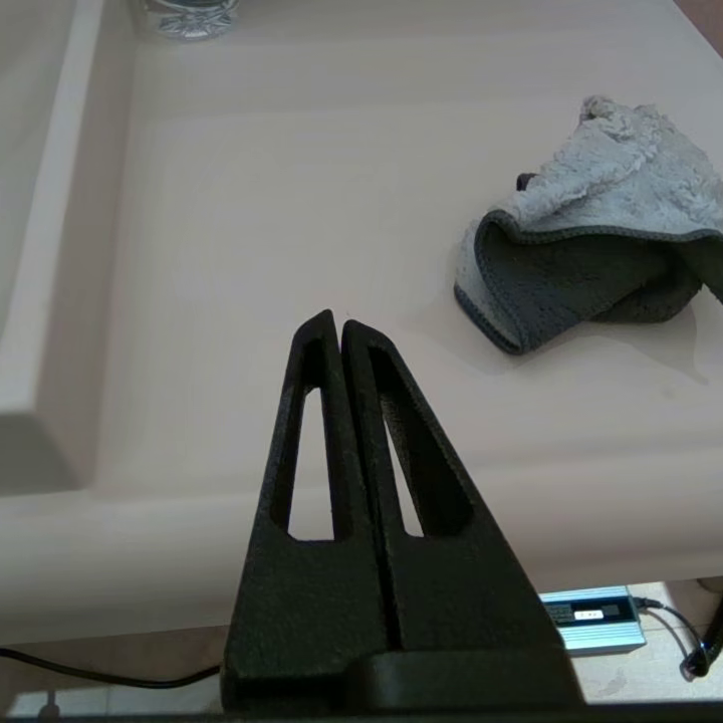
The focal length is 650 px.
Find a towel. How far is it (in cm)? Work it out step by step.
Pixel: (600, 247)
Opposite edges: (601, 97), (619, 321)
Apparent size = √((619 − 601)² + (321 − 97)²) = 225 px
Real size ≈ 9.3 cm
Depth = focal length × real size ÷ apparent size = 650 × 9.3 ÷ 225 = 26.9 cm
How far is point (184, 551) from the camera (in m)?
0.231
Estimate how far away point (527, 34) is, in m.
0.399
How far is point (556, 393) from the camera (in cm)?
26.3
